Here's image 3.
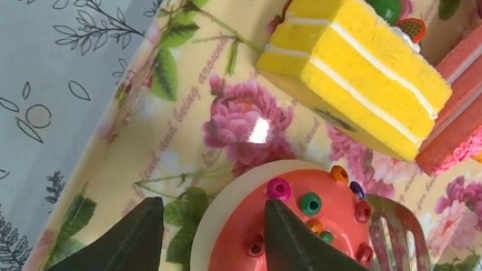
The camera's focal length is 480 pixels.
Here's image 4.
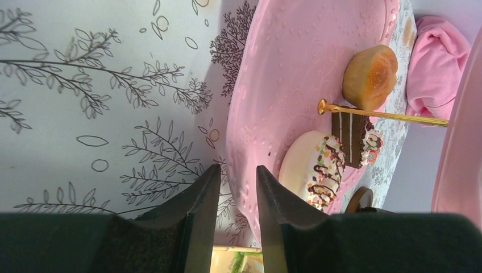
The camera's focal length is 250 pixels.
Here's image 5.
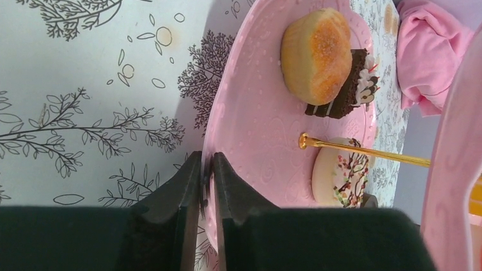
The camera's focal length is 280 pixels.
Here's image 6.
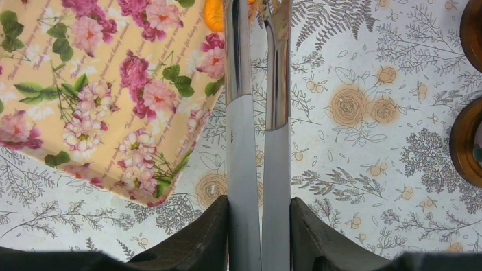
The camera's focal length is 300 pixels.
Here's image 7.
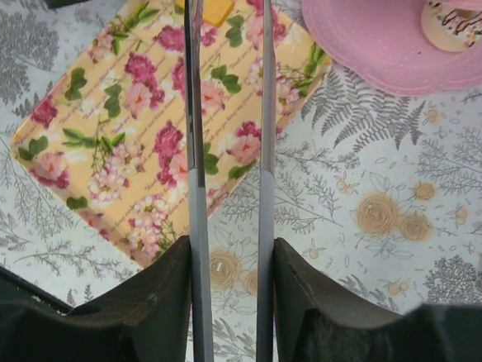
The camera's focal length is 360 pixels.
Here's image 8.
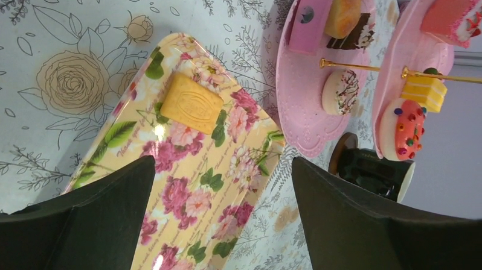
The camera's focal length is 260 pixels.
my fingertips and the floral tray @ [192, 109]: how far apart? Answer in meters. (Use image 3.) 0.034 meters.
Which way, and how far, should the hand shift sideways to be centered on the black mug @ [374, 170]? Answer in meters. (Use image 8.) Right: 0.260 meters.
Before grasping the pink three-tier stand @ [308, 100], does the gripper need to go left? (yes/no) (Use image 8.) No.
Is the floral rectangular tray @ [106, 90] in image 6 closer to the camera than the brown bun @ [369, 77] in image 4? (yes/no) No.
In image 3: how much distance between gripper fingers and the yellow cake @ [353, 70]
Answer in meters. 0.062 meters.
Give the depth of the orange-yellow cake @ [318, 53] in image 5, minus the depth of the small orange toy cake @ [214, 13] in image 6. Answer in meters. -0.118 meters.
